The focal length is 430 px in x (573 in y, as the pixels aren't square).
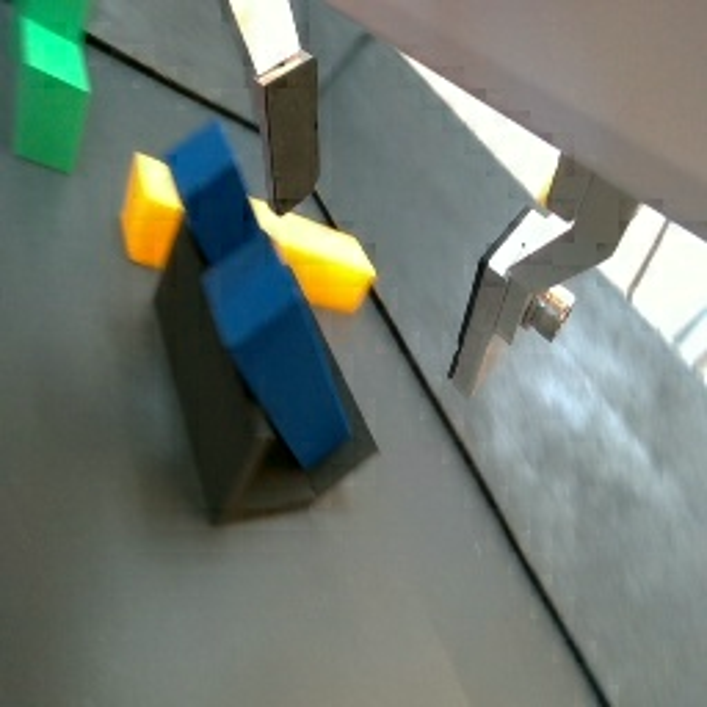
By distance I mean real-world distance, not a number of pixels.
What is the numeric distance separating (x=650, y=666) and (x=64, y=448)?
361 millimetres

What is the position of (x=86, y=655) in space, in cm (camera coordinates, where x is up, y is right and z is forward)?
(-7.4, -8.6, 14.2)

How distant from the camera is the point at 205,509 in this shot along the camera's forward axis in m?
0.198

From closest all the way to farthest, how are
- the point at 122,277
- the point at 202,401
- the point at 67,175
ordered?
the point at 202,401 → the point at 122,277 → the point at 67,175

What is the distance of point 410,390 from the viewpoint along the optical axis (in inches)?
15.05

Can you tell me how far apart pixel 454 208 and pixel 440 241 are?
0.038 meters

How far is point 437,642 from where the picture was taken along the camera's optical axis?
234 mm

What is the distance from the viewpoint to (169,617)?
163 mm

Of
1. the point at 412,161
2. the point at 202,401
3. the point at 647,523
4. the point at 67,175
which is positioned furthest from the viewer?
the point at 412,161

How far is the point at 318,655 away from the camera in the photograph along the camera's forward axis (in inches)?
7.46

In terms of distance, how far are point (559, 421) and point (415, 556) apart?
0.576 ft

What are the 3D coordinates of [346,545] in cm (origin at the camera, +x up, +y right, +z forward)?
(-7.7, 0.1, 23.6)

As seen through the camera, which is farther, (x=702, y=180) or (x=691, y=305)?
(x=691, y=305)

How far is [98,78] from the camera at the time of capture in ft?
1.234

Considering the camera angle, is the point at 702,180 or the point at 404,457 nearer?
the point at 702,180

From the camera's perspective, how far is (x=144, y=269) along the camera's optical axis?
269 millimetres

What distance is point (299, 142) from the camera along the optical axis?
0.149 meters

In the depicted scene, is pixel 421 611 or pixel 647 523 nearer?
pixel 421 611

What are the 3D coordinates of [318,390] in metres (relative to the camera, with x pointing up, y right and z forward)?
(-0.012, -0.012, 0.199)

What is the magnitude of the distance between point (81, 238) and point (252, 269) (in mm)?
149

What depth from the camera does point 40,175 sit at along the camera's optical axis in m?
0.261

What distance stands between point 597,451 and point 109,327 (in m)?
0.357

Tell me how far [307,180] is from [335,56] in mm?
518
